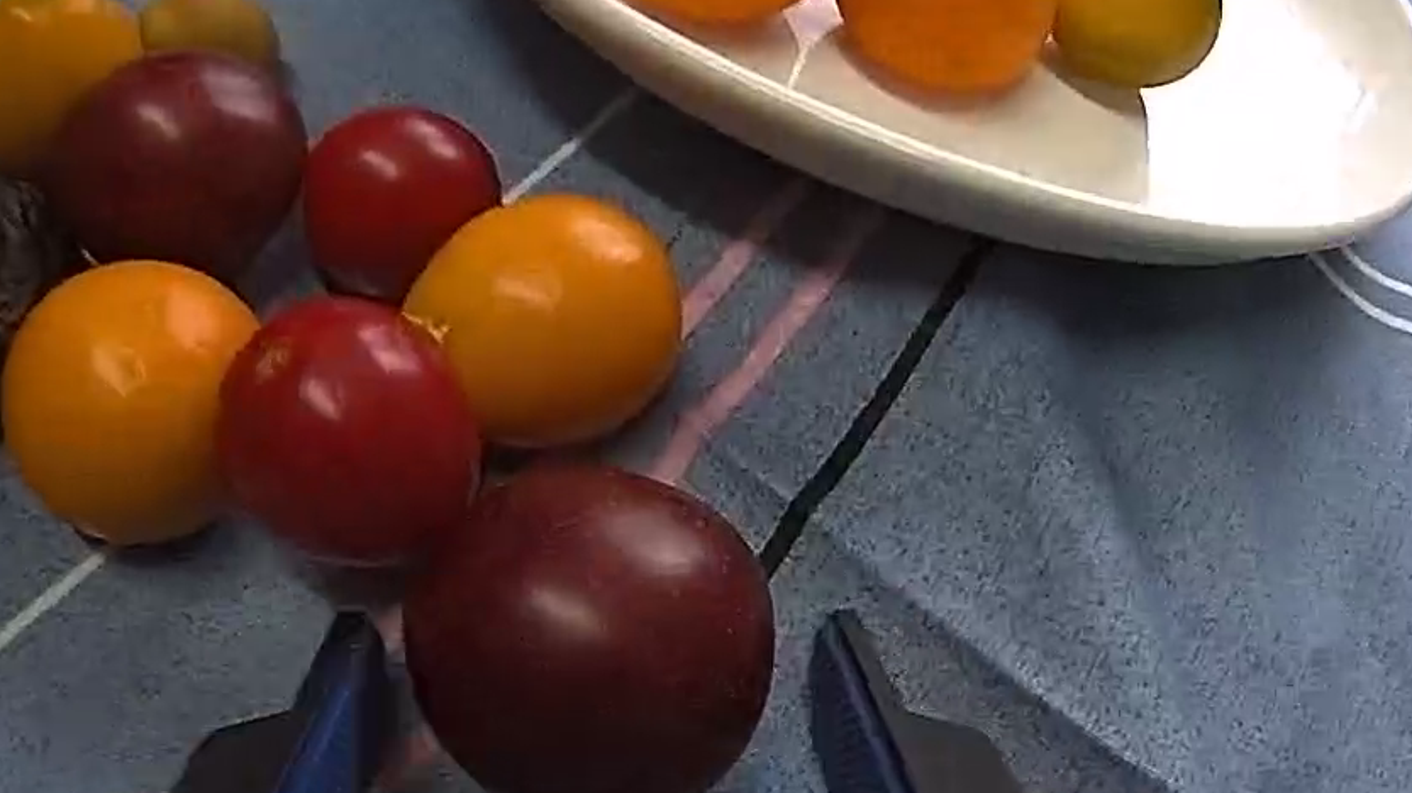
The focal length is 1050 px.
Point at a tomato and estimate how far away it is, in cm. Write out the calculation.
Position in the image: (344, 422)
Edges: (254, 337), (444, 528)
Apparent span = √((444 - 254)² + (528 - 337)²) = 269 px
True span ≈ 3.0 cm
Depth = focal length × true span / apparent span = 1050 × 3.0 / 269 = 11.7 cm
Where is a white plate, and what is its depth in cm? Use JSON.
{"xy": [1306, 124], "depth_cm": 19.5}
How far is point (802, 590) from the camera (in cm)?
14.1
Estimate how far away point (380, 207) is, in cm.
14.8
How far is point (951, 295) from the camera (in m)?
0.165
